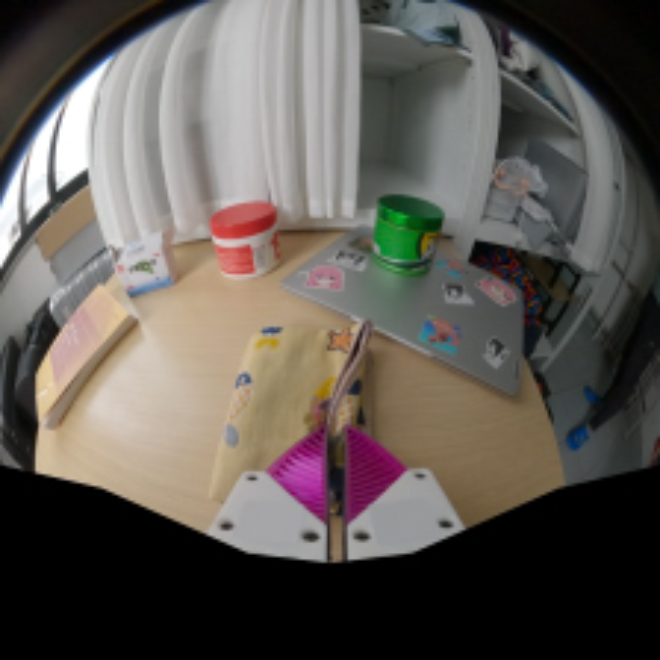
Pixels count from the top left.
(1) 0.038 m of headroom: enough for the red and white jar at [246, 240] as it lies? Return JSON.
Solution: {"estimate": false}
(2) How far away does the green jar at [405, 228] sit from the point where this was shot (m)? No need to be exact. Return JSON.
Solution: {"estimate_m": 0.29}
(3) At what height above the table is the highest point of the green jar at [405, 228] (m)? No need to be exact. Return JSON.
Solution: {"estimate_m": 0.10}
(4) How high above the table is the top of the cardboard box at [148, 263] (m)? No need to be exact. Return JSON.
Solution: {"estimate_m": 0.08}
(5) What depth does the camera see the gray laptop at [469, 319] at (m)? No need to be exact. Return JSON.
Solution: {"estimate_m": 0.28}
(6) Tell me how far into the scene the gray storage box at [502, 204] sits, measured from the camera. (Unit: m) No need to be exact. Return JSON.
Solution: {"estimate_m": 0.43}
